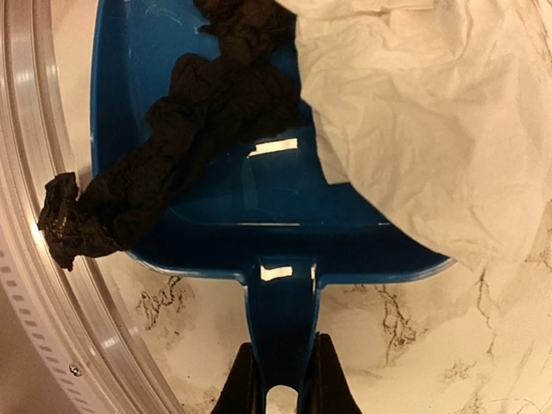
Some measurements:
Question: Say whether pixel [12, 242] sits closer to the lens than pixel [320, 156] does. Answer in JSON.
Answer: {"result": false}

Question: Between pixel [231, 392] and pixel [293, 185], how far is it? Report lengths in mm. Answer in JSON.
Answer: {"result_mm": 61}

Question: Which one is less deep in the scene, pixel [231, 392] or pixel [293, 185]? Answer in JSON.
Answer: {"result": "pixel [231, 392]"}

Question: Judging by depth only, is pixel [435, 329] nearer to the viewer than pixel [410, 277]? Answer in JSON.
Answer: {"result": false}

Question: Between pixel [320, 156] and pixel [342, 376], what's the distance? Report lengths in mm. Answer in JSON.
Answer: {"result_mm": 58}

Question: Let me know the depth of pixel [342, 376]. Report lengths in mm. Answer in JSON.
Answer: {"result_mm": 66}

